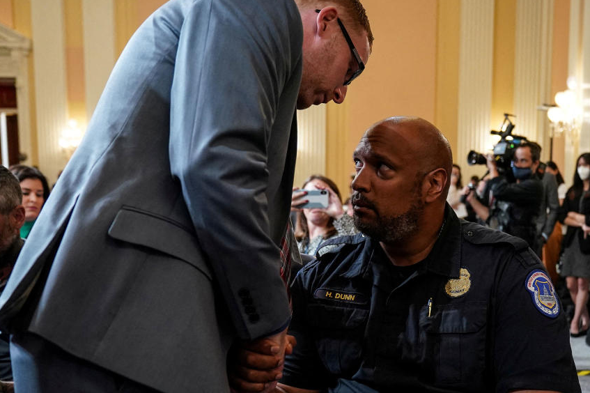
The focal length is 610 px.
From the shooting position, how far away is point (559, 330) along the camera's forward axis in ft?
4.47

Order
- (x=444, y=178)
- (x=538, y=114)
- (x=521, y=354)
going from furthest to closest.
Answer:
(x=538, y=114)
(x=444, y=178)
(x=521, y=354)

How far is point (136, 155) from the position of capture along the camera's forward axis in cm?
93

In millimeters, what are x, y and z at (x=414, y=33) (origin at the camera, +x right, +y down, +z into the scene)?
(2016, -2740, 10420)

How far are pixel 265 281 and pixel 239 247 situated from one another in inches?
3.0

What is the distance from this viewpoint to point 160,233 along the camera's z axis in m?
0.89

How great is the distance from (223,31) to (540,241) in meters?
4.67

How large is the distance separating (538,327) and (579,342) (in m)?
3.79

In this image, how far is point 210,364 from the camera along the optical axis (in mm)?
901

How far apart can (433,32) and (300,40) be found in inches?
396

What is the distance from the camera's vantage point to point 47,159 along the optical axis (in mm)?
10415

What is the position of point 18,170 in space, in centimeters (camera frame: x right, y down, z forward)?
(-163, -15, 359)

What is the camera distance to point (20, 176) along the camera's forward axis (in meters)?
3.46

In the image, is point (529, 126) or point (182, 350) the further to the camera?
point (529, 126)

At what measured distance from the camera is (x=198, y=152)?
2.81 ft

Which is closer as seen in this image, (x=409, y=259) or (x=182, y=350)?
(x=182, y=350)

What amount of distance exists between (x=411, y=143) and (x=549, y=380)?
25.0 inches

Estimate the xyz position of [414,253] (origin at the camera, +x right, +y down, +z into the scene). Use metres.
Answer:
(0.31, 0.15, 1.60)

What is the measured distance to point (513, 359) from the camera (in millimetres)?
1349

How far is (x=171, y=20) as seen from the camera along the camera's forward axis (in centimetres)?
100

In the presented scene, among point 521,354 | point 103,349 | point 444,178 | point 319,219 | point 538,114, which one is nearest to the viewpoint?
point 103,349

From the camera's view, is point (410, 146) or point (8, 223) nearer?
point (410, 146)

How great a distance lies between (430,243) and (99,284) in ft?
3.18
